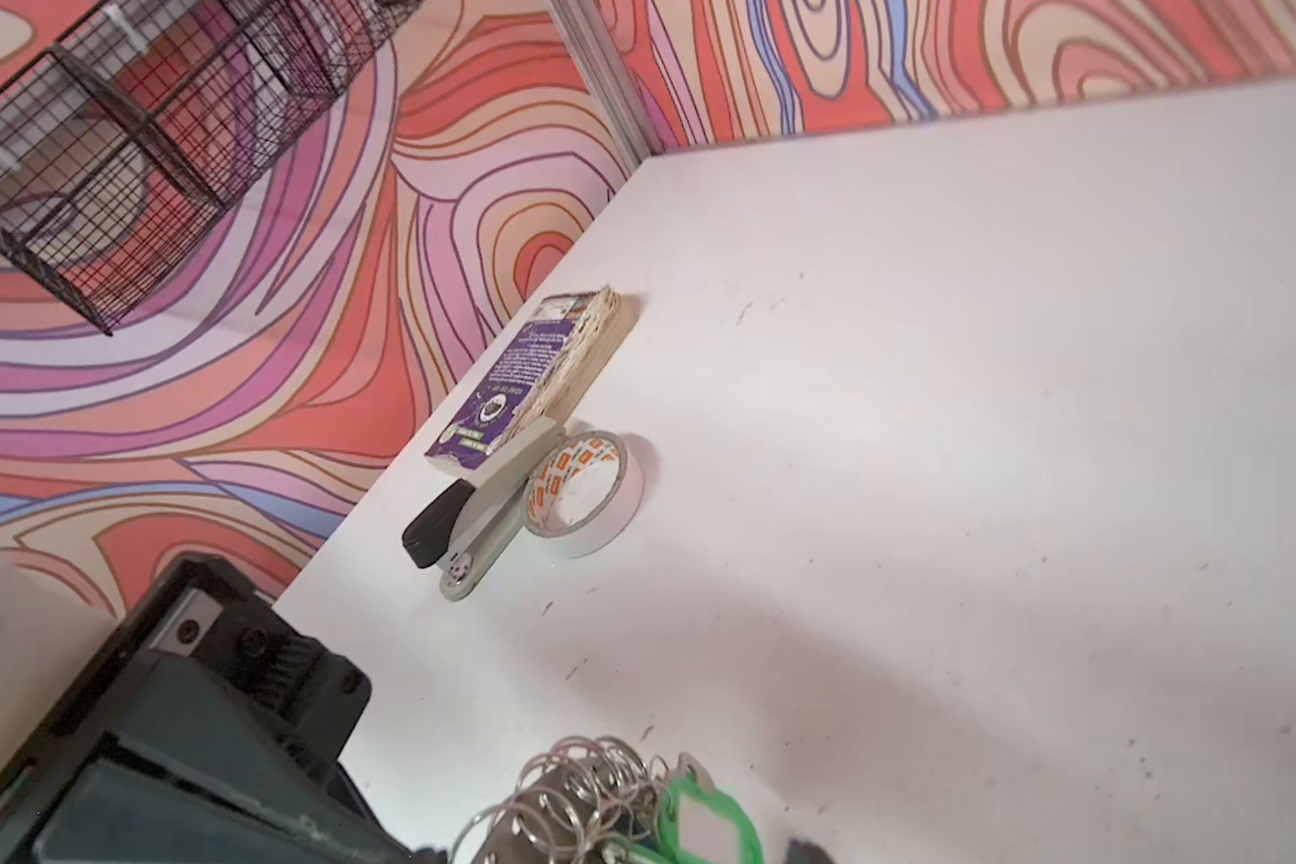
**If the photo were read like a map with north at the top, which of the tape roll or the green tag at (720, 841) would be further north?**
The tape roll.

**Which side of the stapler is the inner side, facing the green tag at (720, 841), in the image, left or right?**
Right.

**After mirroring the image left-to-right, would the stapler sit to the right or left of the green tag at (720, 841)?**
Right.

**Which direction should the green tag at (720, 841) be pushed, toward the camera or away from the camera, so it ends up the same distance from the lens as the tape roll?**
Away from the camera.

